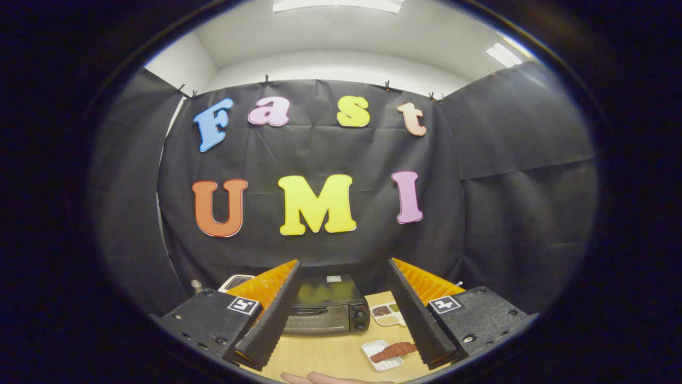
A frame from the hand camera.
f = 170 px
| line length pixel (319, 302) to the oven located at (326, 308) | 38 mm |
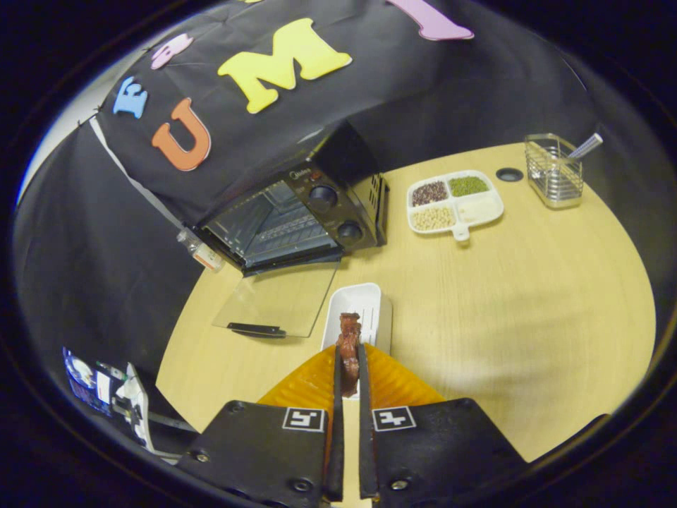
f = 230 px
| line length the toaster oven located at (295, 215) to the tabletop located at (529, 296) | 499 mm |
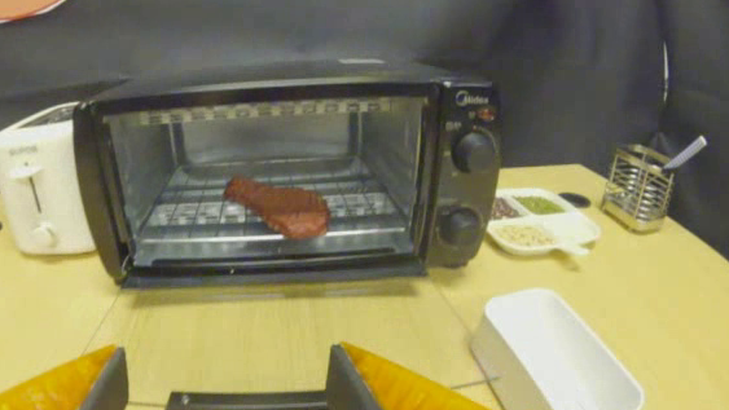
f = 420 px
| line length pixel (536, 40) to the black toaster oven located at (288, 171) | 615 mm |
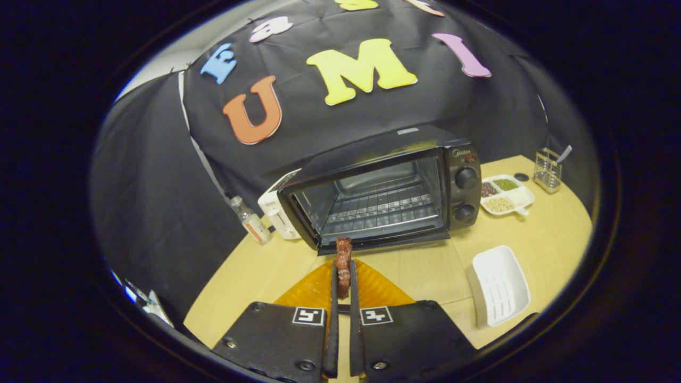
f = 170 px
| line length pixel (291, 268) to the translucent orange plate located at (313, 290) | 324 mm |
